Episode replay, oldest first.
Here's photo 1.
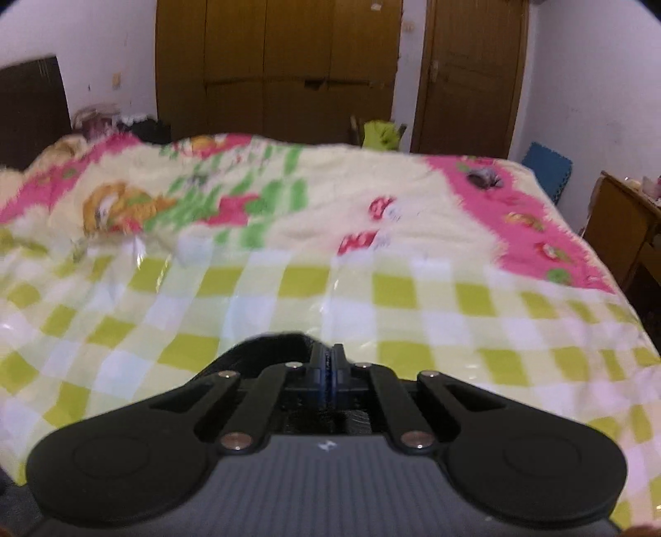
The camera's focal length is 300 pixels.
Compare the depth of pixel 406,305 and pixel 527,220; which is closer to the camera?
pixel 406,305
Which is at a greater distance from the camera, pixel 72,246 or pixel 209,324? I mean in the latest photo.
pixel 72,246
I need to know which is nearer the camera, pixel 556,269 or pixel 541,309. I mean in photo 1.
pixel 541,309
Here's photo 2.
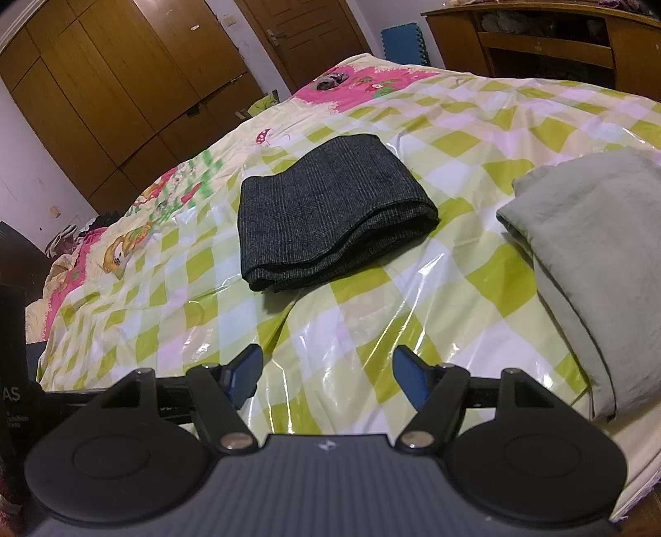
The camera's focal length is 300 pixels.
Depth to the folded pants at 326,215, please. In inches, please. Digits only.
14.1
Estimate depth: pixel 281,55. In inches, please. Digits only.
85.6
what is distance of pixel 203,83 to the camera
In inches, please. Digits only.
69.3
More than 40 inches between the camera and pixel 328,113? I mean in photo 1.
Yep
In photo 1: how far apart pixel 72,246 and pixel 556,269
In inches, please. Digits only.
34.6
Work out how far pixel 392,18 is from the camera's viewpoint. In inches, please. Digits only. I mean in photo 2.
70.4
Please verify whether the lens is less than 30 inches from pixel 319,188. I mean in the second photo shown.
Yep
